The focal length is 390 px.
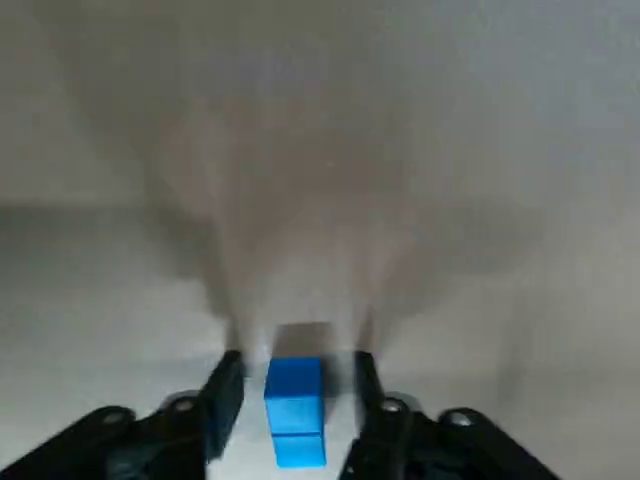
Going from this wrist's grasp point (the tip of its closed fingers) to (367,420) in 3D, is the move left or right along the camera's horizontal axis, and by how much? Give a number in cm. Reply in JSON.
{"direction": "right", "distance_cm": 2.0}

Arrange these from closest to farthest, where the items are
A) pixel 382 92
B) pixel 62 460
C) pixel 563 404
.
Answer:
pixel 62 460 → pixel 382 92 → pixel 563 404

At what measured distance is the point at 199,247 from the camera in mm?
130

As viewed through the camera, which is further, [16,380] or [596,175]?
[16,380]

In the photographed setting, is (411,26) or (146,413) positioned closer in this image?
(411,26)

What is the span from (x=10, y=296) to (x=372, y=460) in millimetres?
137

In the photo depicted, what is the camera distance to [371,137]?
0.115 meters

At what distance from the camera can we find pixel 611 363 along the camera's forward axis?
15.0cm

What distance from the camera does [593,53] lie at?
0.346 ft

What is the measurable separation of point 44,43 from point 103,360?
109mm

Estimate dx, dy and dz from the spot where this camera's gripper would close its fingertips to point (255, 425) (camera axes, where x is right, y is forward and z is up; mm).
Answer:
(-19, 6, -25)

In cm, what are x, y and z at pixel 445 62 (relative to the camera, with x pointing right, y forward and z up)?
(3.4, 10.7, 5.1)

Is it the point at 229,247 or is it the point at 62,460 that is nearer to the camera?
the point at 62,460

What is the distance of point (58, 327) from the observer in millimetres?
143

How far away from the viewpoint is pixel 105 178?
0.394 feet

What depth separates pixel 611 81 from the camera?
0.108 metres

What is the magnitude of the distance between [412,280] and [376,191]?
0.035 m

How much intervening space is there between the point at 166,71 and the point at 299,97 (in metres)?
0.038

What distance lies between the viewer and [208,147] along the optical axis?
11.6 cm

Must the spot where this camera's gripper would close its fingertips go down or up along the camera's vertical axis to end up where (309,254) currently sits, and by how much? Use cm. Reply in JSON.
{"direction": "up", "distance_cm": 4.8}

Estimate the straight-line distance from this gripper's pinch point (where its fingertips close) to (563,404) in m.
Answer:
0.109

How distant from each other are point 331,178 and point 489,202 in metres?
0.051

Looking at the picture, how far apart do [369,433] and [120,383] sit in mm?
112

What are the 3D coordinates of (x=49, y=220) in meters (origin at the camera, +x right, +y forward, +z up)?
(-0.089, 0.126, 0.008)

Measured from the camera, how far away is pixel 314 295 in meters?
0.137

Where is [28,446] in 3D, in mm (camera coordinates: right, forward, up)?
(-127, 167, -87)

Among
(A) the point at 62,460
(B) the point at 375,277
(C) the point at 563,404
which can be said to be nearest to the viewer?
(A) the point at 62,460
